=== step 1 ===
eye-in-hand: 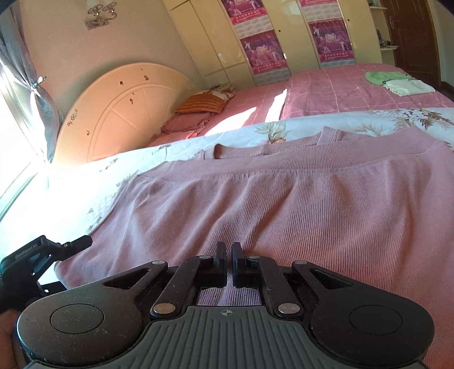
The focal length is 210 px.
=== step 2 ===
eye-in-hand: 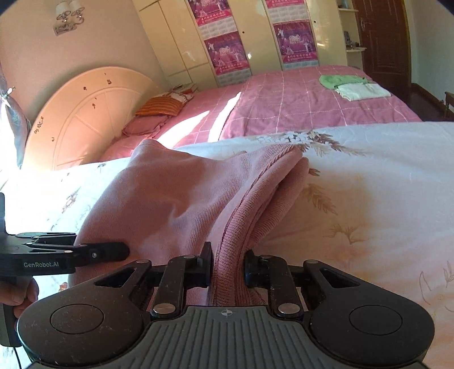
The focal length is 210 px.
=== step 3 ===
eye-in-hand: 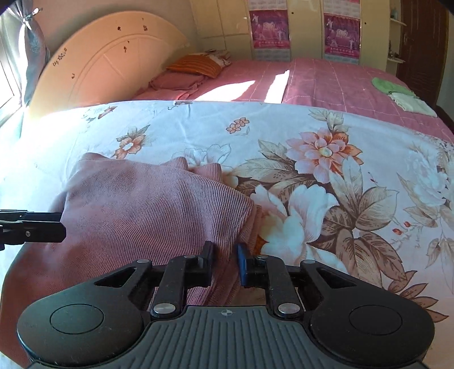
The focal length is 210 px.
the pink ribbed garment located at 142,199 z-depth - 16.3 cm
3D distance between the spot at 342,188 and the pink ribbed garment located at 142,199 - 18.4 cm
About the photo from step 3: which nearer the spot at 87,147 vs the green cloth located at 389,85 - the spot at 87,147
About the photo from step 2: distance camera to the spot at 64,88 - 95.2 cm
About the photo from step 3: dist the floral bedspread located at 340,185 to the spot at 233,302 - 15.1 cm
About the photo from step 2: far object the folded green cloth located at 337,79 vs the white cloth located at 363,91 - the folded green cloth
